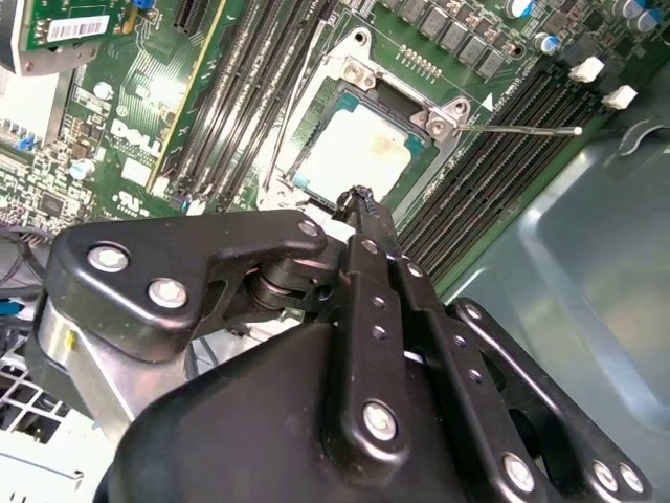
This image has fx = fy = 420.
depth from camera for point column 503, row 301
Measure in centimeters.
20.6 centimeters
Is point column 271, row 133 less than 28 centimeters from the camera?
yep
Along the viewing direction, how far away is point column 293, row 199, in centimeters?
21.9 centimeters
Find the distance between point column 316, row 200 and the camera. Measure in centimeters.
21.9 centimeters
